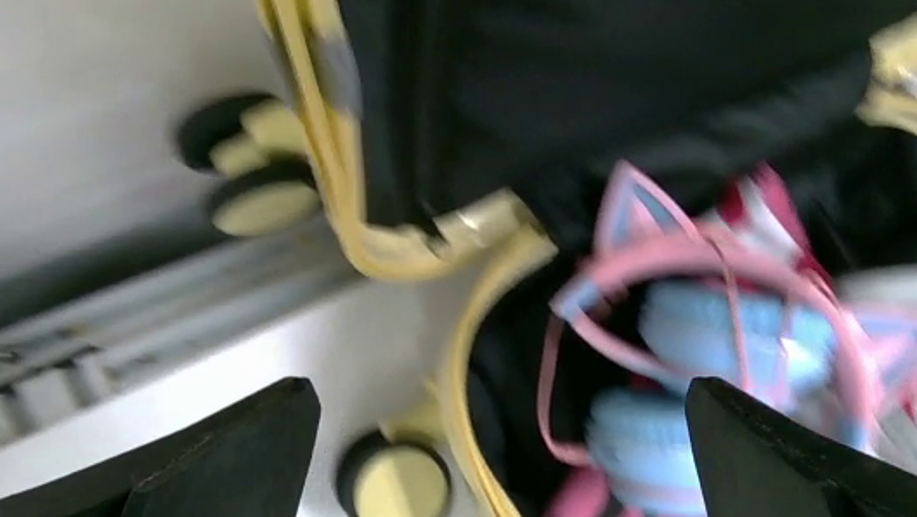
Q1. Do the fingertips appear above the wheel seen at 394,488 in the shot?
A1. yes

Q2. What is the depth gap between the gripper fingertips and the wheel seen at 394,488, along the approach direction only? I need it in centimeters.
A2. 6.4 cm

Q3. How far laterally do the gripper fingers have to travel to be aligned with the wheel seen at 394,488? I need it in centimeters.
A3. left by 5.9 cm

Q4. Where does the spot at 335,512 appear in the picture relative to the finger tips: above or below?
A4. below

